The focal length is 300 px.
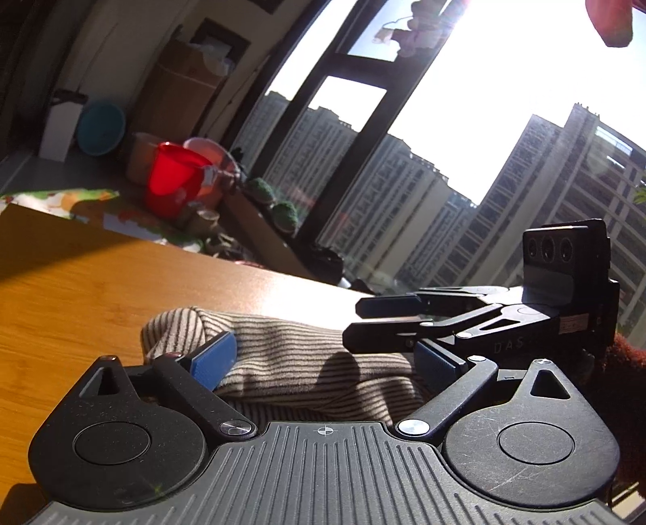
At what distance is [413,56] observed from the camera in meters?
1.116

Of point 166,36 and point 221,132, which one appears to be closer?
point 166,36

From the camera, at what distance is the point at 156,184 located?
1319 millimetres

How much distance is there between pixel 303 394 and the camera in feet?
0.463

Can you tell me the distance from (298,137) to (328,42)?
798 millimetres

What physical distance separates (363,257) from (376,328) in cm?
115.4

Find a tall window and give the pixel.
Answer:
[444,121]

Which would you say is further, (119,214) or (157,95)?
(157,95)

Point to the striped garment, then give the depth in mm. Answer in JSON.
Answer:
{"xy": [291, 364], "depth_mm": 150}

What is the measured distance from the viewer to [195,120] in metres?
1.833

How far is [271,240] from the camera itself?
149.9cm

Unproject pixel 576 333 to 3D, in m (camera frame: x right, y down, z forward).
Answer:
(0.147, 0.037, 0.128)

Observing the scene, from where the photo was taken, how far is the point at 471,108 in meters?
1.033

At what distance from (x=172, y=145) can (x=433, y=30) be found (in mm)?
1418

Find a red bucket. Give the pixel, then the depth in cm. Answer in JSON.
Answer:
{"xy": [174, 186], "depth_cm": 132.7}

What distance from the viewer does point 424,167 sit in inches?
45.67

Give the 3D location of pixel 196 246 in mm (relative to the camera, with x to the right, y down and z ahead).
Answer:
(-594, -104, 1327)

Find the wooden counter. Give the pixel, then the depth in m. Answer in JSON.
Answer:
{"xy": [81, 291], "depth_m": 0.158}

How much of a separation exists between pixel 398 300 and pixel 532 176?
3.306 ft

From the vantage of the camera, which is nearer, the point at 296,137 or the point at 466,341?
the point at 466,341

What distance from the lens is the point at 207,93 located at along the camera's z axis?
1712 millimetres
